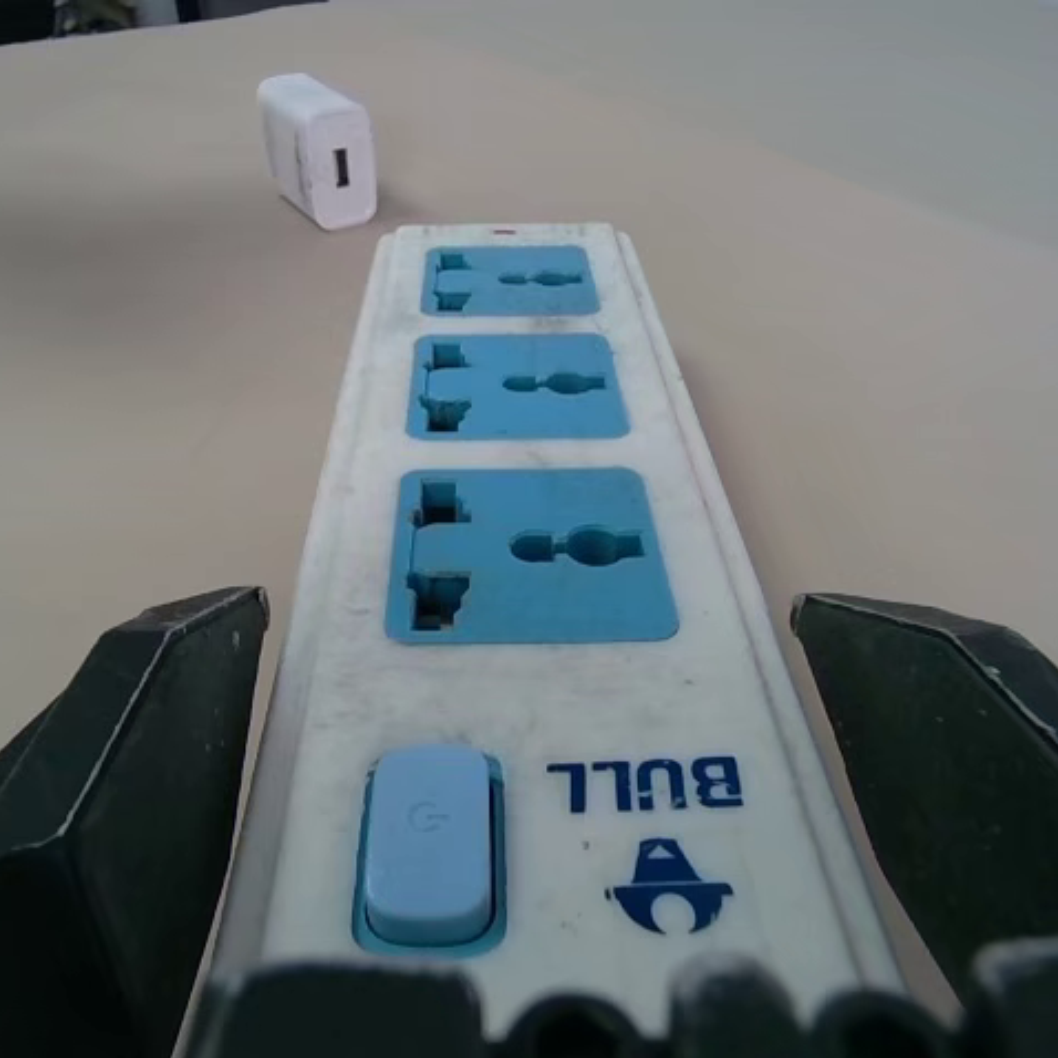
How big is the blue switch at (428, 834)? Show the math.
Physical span ≈ 1.7 cm
Opposite edges: (428, 744), (428, 946)
Span in the image = 946 - 744 = 202 px
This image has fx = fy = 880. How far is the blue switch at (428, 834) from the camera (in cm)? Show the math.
Distance from the camera = focal length * physical span / span in the image = 880 * 1.7 / 202 = 7.4 cm
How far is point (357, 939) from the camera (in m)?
0.069
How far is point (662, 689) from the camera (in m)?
0.087
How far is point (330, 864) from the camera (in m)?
0.074
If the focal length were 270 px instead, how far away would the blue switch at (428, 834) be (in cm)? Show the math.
Distance from the camera = focal length * physical span / span in the image = 270 * 1.7 / 202 = 2.3 cm
